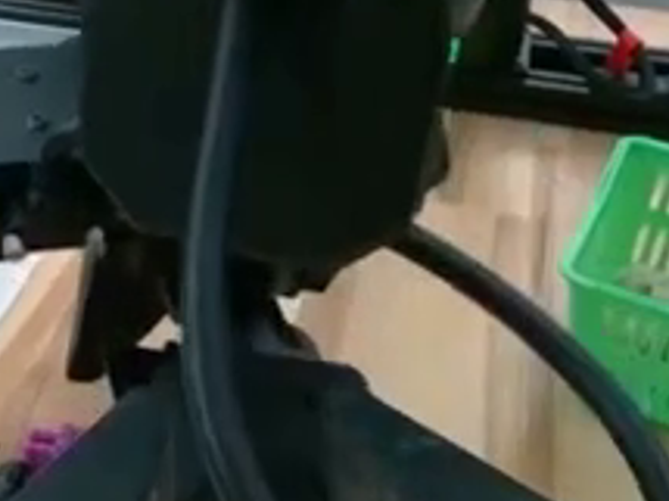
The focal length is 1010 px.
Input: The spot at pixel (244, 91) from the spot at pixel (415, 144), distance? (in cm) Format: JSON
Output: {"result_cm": 2.7}
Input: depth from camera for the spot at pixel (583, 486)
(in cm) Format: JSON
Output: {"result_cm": 35.1}
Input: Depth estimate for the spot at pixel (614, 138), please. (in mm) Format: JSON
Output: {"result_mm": 548}
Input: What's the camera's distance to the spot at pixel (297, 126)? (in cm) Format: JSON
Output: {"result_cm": 15.9}
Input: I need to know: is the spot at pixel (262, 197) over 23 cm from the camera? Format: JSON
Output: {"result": false}
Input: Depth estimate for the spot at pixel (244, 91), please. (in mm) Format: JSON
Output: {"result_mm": 154}
